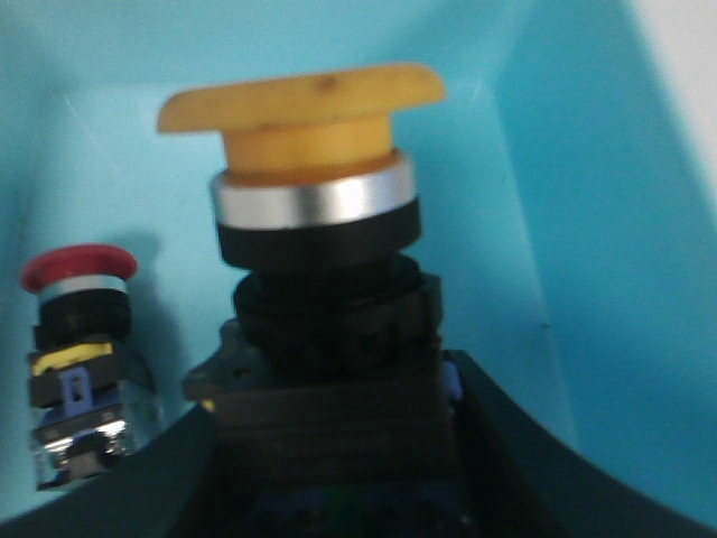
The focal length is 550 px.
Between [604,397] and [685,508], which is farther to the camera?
[604,397]

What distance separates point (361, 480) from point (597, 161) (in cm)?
15.7

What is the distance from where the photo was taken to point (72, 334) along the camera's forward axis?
0.185m

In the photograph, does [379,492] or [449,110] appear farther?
[449,110]

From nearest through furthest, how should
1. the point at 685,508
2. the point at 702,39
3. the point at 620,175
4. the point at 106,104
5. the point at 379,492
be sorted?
the point at 379,492
the point at 685,508
the point at 620,175
the point at 106,104
the point at 702,39

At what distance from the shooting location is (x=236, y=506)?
0.202 feet

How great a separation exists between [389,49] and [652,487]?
0.205 m

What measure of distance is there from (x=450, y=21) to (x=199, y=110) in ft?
0.672

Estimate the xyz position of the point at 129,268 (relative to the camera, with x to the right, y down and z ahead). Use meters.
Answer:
(-0.085, 0.005, 0.209)

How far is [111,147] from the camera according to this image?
0.852 feet

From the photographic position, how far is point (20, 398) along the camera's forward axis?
0.215 meters

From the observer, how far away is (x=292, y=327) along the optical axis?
83 millimetres

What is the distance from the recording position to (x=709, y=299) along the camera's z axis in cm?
14.6

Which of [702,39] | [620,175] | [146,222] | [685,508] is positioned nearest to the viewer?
[685,508]

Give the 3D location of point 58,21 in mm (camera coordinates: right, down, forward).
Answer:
(-124, -98, 234)

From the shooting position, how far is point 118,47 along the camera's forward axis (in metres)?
0.249

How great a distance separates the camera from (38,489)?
0.164 metres

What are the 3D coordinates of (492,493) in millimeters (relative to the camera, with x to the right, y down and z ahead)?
(16, 28, 66)

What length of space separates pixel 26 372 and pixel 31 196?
0.077 m

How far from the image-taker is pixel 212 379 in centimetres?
8.7

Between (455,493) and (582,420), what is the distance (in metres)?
0.162

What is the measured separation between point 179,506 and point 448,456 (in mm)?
35

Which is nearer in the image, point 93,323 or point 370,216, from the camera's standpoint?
point 370,216
